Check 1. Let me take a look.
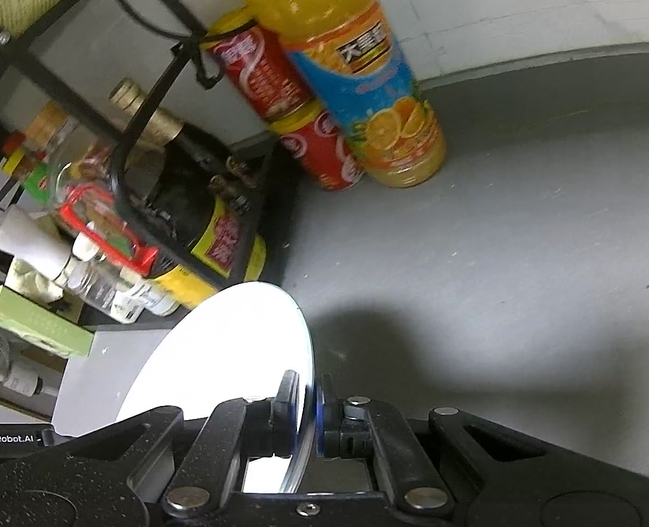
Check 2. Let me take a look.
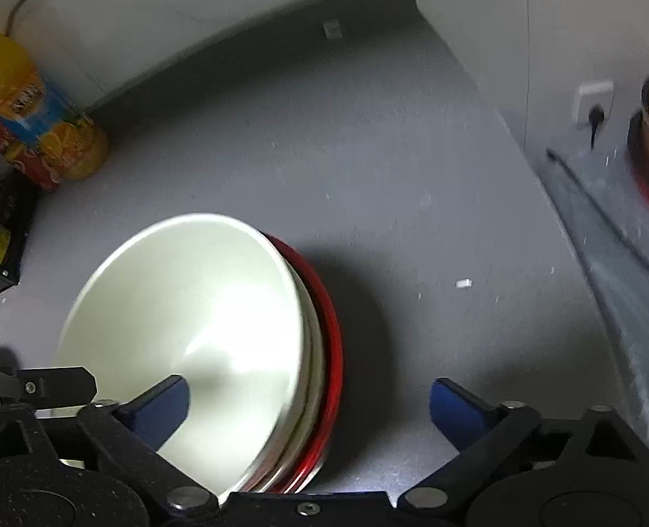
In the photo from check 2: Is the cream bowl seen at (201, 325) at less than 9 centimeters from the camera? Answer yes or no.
no

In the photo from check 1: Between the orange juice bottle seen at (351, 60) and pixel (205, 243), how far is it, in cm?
17.3 centimeters

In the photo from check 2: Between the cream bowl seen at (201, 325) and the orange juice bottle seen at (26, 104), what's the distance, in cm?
37.1 centimeters

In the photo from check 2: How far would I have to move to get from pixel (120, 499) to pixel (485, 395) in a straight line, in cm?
20.4 centimeters

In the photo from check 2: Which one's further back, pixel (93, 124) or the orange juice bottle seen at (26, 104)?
pixel (93, 124)

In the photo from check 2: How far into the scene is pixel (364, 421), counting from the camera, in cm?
22.4 centimeters

